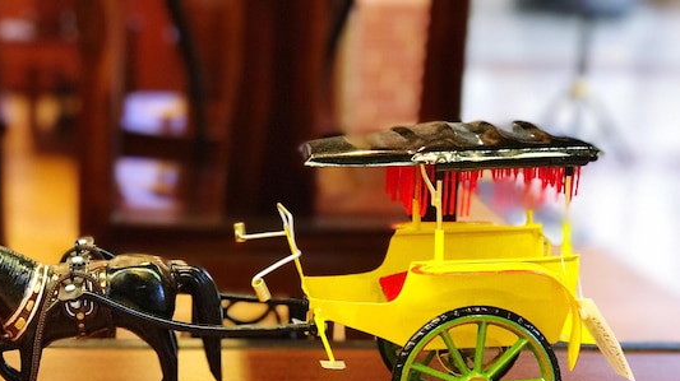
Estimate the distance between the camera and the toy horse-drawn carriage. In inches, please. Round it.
That's 28 in.
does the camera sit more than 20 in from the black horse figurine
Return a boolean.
true
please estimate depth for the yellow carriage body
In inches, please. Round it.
Depth: 27 in.
